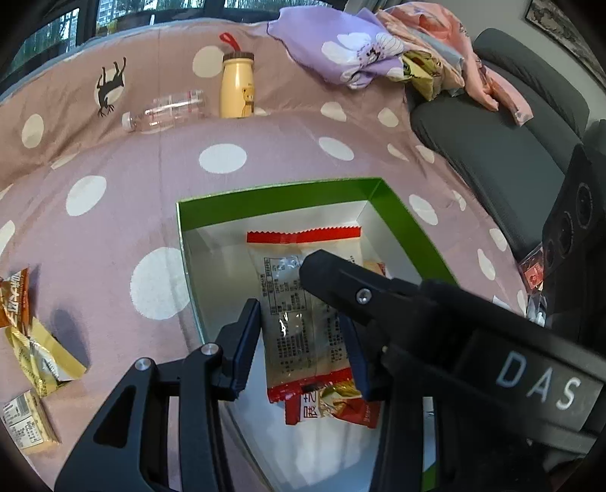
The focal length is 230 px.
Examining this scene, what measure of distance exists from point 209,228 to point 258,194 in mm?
50

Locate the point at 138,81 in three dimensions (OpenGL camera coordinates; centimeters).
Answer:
(-30.1, 30.3, -25.8)

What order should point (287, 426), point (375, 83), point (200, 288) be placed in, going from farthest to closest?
point (375, 83), point (200, 288), point (287, 426)

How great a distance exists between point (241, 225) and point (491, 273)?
0.455 metres

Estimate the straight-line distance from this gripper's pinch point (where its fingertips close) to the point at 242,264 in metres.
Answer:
0.100

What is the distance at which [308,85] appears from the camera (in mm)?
419

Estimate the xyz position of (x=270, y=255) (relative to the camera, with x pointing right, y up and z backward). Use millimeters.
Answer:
(-18, -4, -122)

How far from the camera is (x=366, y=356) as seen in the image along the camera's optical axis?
71mm

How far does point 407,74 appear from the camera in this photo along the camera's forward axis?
0.402 meters

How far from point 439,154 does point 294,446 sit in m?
0.740

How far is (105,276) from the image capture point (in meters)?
0.162

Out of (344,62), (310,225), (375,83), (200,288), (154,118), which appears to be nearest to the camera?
(200,288)

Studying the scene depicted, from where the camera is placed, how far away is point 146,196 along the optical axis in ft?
0.732

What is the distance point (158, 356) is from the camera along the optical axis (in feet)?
0.472

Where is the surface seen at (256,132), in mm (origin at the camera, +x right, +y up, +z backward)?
(-79, 192, -348)

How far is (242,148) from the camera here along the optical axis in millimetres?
314

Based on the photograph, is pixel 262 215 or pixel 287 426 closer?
pixel 287 426

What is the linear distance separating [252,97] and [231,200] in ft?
1.030

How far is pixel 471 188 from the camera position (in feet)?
1.685

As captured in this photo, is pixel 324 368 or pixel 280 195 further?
pixel 280 195

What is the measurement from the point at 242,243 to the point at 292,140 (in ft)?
0.744

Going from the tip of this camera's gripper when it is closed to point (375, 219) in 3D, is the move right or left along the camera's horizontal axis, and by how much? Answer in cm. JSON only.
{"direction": "right", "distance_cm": 8.2}

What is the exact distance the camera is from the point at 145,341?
146 mm

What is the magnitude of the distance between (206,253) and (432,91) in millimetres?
746

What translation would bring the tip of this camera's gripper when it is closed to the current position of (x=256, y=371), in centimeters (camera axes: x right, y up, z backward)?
(-3.7, -6.2, -3.0)

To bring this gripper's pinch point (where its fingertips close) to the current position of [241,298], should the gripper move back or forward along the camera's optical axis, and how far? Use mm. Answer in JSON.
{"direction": "forward", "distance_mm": 61}

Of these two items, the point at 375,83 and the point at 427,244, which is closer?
the point at 427,244
